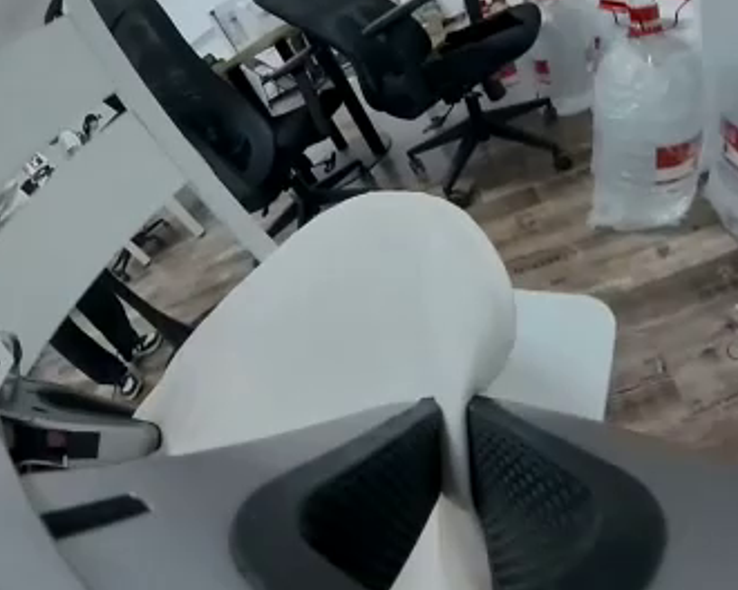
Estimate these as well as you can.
the seat at 575,345 camera depth - 23.2 cm.
the spot at 504,110 farther than the spot at 426,72 by - 31.4 cm.
depth reading for the spot at 595,414 - 19.8 cm.
nearer to lens (the spot at 209,233 / the spot at 253,191) - The spot at 253,191.
est. distance the seat at 575,345 to the spot at 526,378 - 4.7 cm.
